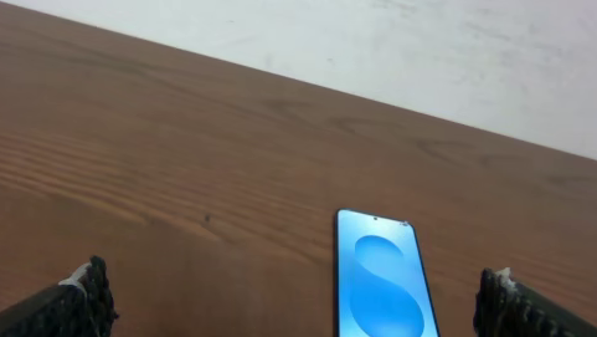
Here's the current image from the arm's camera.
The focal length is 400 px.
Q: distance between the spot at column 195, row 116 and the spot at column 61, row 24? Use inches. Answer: 11.4 inches
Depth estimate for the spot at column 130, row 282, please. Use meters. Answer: 0.269 meters
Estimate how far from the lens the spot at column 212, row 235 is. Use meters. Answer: 0.319 meters
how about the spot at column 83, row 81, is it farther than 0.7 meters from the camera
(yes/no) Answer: no
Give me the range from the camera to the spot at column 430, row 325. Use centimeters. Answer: 29.0 centimeters
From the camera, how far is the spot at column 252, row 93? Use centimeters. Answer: 53.6 centimeters
